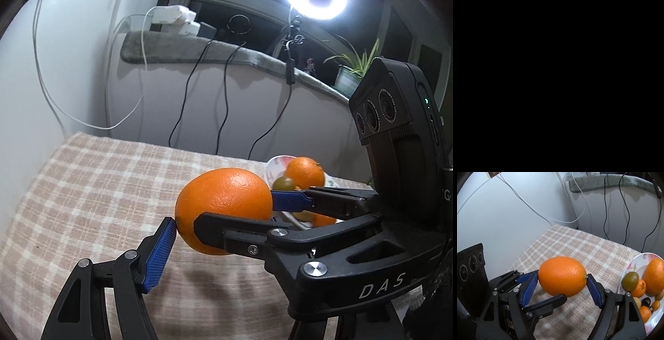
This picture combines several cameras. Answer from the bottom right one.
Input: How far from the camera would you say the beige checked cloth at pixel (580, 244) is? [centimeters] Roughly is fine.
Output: Looks like 24 centimetres.
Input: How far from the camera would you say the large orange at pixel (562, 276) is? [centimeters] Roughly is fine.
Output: Looks like 9 centimetres.
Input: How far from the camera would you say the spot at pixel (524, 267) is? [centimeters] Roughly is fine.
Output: Looks like 27 centimetres.
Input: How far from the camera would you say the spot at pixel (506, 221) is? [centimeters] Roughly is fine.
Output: Looks like 24 centimetres.
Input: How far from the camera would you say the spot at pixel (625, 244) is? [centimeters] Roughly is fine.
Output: Looks like 32 centimetres.
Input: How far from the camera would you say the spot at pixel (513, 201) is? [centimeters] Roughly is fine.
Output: Looks like 22 centimetres.
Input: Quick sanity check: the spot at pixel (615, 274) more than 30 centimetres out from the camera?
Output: no
